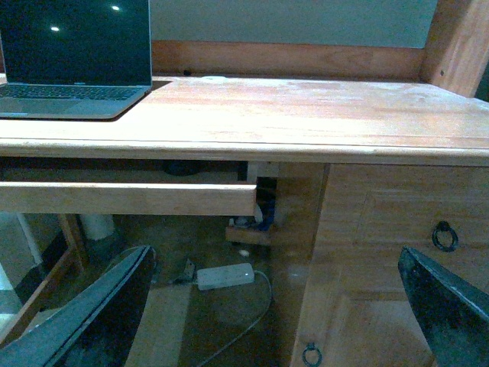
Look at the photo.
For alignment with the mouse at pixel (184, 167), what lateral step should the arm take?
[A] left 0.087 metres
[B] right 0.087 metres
[A]
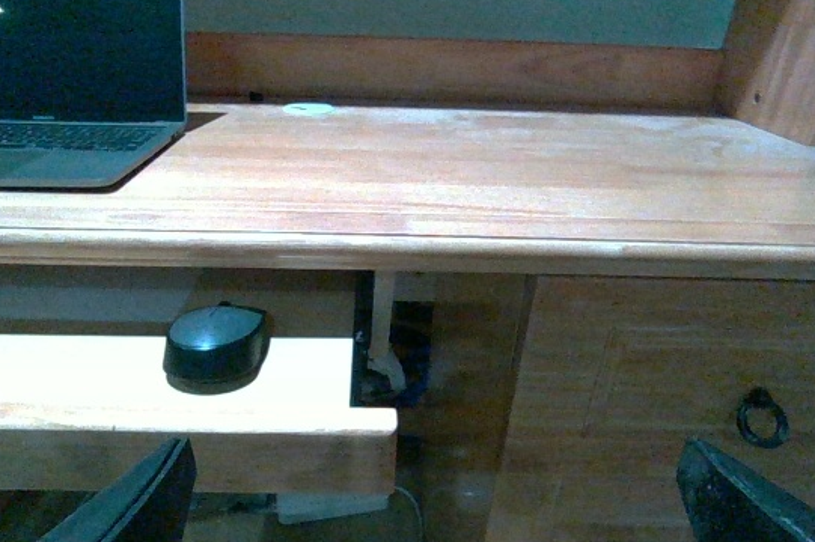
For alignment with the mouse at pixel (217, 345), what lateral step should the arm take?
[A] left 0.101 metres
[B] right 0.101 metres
[A]
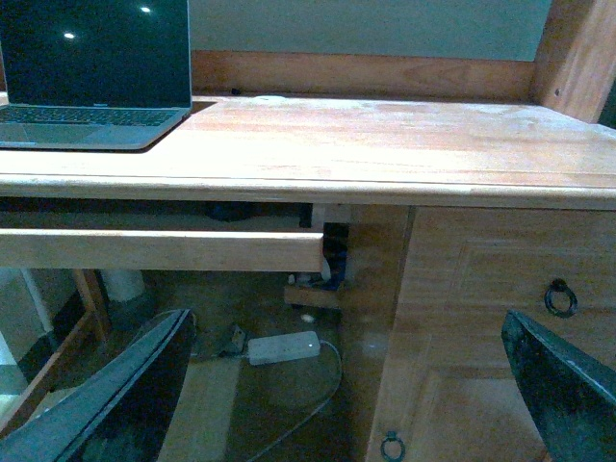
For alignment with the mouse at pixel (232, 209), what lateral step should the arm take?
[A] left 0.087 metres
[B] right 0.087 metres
[A]
